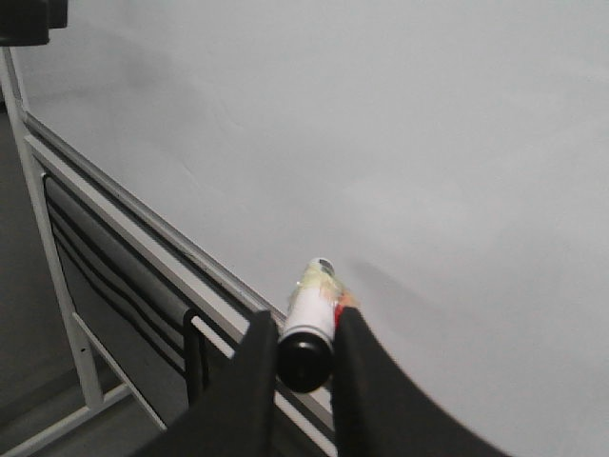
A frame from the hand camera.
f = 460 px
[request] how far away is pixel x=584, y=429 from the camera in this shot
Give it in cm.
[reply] Roughly 22.6 cm from the viewpoint.
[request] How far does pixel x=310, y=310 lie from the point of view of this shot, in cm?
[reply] The camera is 11.6 cm from pixel x=310, y=310.
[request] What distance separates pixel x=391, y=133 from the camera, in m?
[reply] 0.244 m.
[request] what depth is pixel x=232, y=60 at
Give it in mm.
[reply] Estimated at 311 mm.
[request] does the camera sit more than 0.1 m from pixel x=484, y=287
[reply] Yep
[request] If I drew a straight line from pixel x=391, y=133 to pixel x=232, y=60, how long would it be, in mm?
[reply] About 130 mm.
